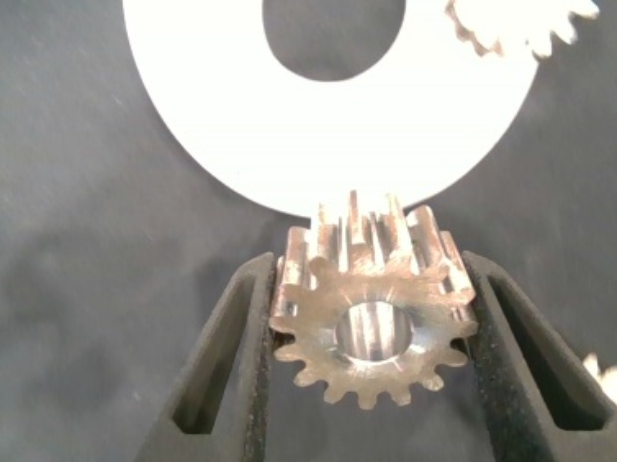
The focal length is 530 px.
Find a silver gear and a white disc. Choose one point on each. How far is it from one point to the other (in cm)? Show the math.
Silver gear: at (372, 297), depth ≈ 10.0 cm
White disc: at (300, 140), depth ≈ 19.0 cm
Difference in the image plane ≈ 5.8 cm
Depth difference = 19.0 - 10.0 = 9.0 cm
Distance = √(difference in the image plane² + depth difference²) = √(5.8² + 9.0²) = 10.7 cm
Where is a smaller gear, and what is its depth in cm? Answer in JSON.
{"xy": [508, 27], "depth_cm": 17.1}
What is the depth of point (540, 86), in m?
0.182
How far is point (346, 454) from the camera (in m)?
0.228
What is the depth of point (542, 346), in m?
0.091
